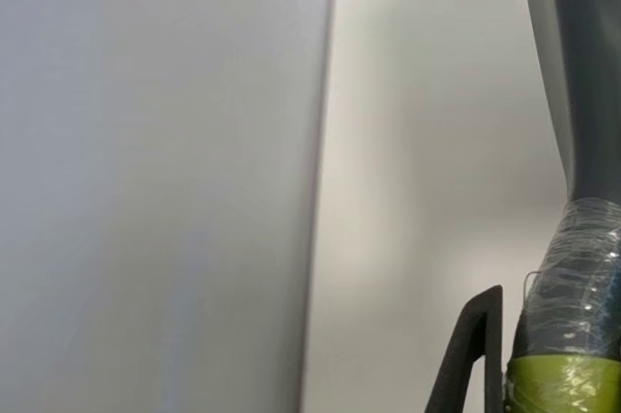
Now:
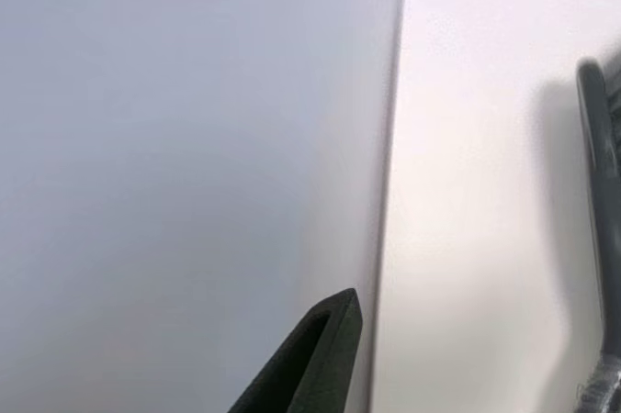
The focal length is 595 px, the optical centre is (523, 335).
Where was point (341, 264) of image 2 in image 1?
[274, 232]
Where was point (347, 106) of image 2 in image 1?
[282, 63]
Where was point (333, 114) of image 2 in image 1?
[266, 72]
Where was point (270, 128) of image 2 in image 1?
[195, 89]
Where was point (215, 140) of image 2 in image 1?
[131, 103]
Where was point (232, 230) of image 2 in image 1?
[149, 199]
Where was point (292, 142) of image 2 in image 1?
[220, 103]
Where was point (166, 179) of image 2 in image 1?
[72, 145]
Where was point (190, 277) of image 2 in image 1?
[98, 252]
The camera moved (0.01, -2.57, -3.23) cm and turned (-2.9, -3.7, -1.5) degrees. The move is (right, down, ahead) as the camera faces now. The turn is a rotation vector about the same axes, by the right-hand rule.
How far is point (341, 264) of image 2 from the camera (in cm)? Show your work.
Same point in image 1: (274, 232)
Lens distortion: small
Corrected for the turn = (274, 232) rotated by (2.9, 3.7, 1.5) degrees = (319, 198)
Disparity in y = 198 - 264 = -66 px
Pixels from centre = 198 - 335 = -137 px
Depth = (focal length × move down - pixels from centre × move ahead) / disparity = (595 × (-2.57) - (-137) × (-3.23)) / (-66) = (-1529.15 - 442.51) / (-66) = -1971.66 / (-66) = 29.9 cm
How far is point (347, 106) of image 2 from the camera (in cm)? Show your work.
Same point in image 1: (282, 63)
Lens distortion: small
Corrected for the turn = (282, 63) rotated by (2.9, 3.7, 1.5) degrees = (328, 27)
Disparity in y = 27 - 106 = -79 px
Pixels from centre = 27 - 335 = -308 px
Depth = (focal length × move down - pixels from centre × move ahead) / disparity = (595 × (-2.57) - (-308) × (-3.23)) / (-79) = (-1529.15 - 994.84) / (-79) = -2523.99 / (-79) = 31.9 cm
